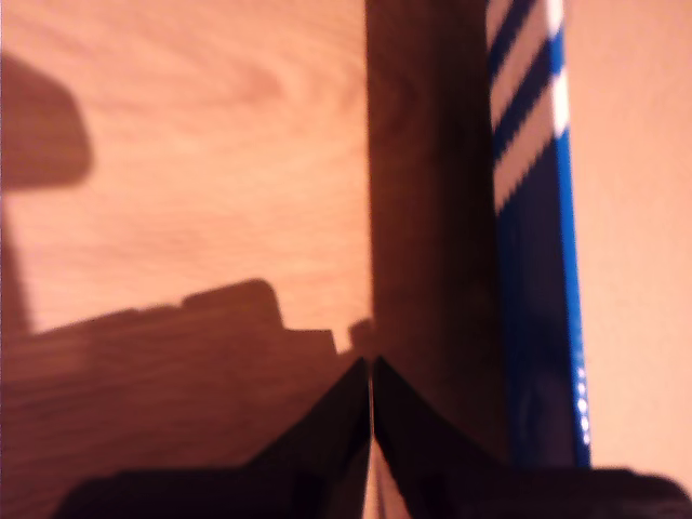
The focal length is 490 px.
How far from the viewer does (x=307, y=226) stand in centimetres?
15.8

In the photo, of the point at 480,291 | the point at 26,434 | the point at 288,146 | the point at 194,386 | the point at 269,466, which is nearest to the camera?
the point at 269,466

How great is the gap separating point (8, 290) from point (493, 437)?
179 mm

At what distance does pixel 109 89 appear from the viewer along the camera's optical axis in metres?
0.12

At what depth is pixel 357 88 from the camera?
0.18 m

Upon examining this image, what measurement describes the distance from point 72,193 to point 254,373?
0.07m

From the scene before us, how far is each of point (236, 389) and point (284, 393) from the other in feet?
0.05

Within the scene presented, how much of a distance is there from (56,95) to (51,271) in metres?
0.04

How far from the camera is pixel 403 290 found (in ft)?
0.60

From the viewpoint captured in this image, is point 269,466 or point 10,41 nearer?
point 269,466

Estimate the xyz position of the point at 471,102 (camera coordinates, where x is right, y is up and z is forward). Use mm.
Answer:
(51, 75, 220)

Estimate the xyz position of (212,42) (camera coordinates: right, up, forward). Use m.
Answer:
(-0.043, 0.066, 0.144)

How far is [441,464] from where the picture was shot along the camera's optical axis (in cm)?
7.9

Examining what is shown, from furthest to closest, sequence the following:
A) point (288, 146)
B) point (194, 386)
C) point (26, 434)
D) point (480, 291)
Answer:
point (480, 291) > point (288, 146) > point (194, 386) > point (26, 434)

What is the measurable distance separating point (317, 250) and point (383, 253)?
0.03m

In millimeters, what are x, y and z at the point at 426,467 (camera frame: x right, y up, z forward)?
(11, -31, 78)

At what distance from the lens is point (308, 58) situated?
165mm

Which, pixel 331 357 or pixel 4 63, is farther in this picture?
pixel 331 357

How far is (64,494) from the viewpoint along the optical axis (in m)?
0.11

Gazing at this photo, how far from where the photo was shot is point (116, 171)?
0.403 ft

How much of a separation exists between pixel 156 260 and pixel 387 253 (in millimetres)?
82

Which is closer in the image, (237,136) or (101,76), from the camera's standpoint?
(101,76)

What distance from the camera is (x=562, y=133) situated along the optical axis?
0.362 feet
